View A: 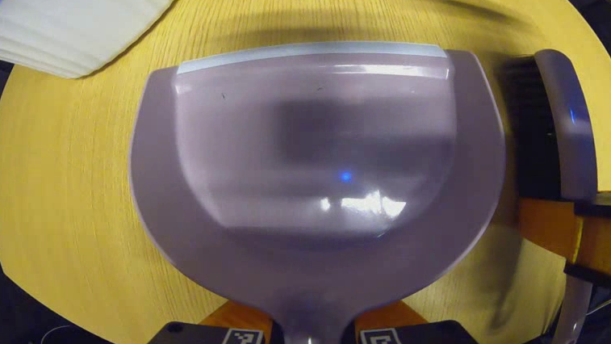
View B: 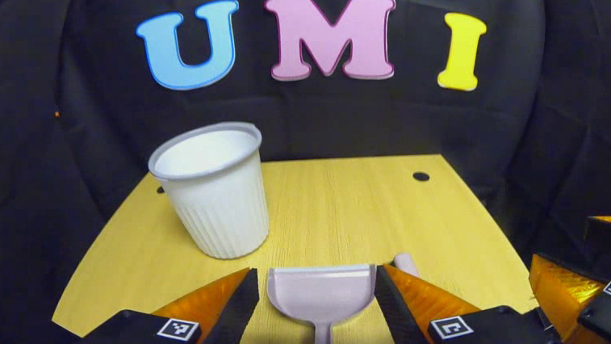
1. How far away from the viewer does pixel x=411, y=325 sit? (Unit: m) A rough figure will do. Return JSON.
{"answer_m": 0.07}
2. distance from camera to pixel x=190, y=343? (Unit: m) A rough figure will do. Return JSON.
{"answer_m": 0.06}
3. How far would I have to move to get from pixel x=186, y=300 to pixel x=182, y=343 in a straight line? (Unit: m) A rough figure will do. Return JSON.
{"answer_m": 0.04}
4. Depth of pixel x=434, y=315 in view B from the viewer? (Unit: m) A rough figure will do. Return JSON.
{"answer_m": 0.08}
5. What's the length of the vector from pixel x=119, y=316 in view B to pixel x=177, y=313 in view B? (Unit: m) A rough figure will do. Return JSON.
{"answer_m": 0.03}
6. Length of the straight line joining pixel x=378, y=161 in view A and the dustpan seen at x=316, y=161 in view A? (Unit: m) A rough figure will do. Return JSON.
{"answer_m": 0.04}
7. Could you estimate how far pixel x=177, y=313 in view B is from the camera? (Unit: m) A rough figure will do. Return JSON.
{"answer_m": 0.08}
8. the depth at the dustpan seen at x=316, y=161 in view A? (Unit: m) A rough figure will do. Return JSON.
{"answer_m": 0.16}
